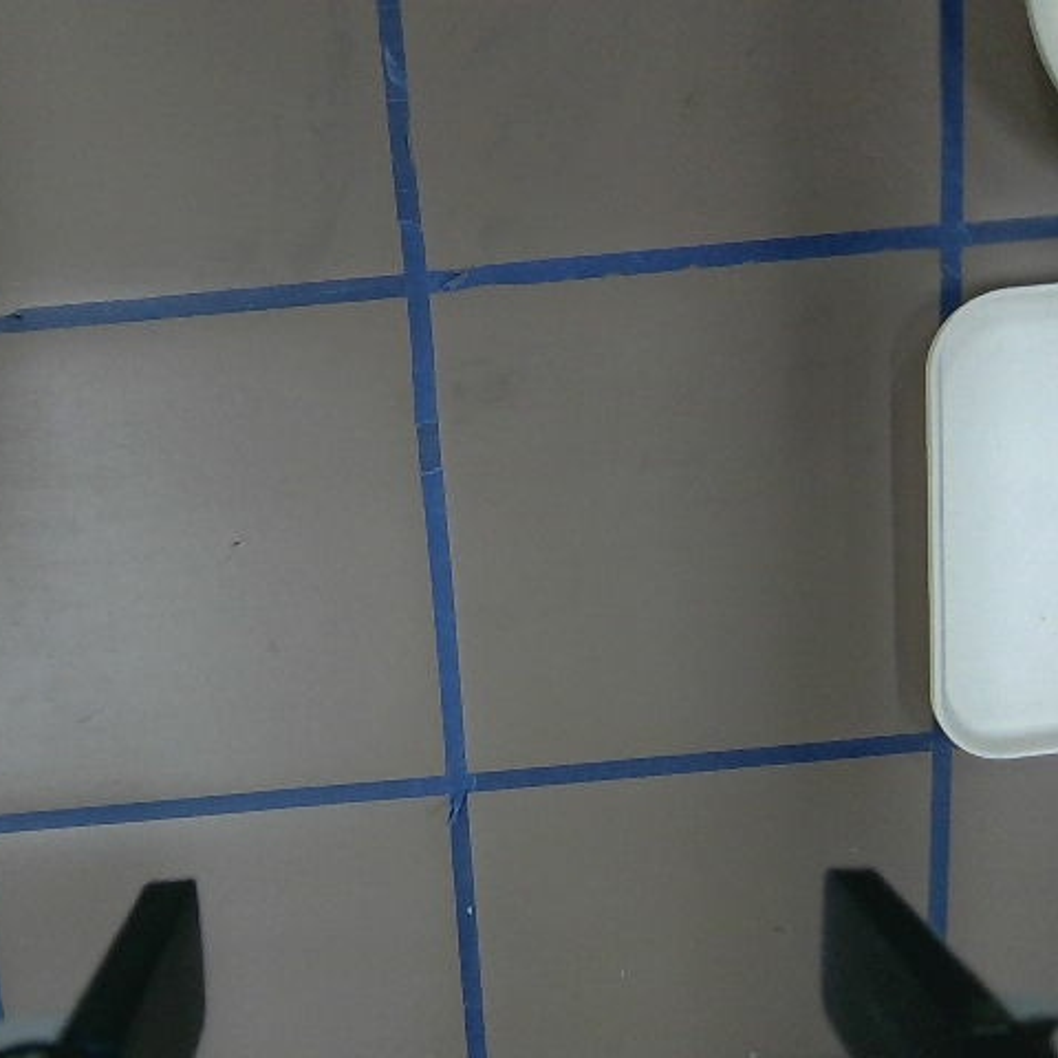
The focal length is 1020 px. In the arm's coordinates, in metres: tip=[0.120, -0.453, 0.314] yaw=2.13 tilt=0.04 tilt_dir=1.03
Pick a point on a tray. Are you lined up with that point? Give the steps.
Tray: at (1043, 530)
Spot straight below the gripper: (449, 560)
Error right in the image ~ 0.279 m
Error up in the image ~ 0.009 m
Image right, in the arm's axes = (cos(yaw), sin(yaw)) = (cos(2.13), sin(2.13)) = (-0.531, 0.848)
Image up, in the arm's axes = (-sin(yaw), cos(yaw)) = (-0.848, -0.531)
Move = error right * image right + error up * image up = 0.279 * (-0.531, 0.848) + 0.009 * (-0.848, -0.531) = (-0.156, 0.232) m
Target = tip + move = (0.120, -0.453) + (-0.156, 0.232) = (-0.036, -0.221) m
Length of the move = sqrt((-0.156)**2 + 0.232**2) = 0.280 m
Lined up (within 0.02 m)? 0.280 >= 0.02, so no
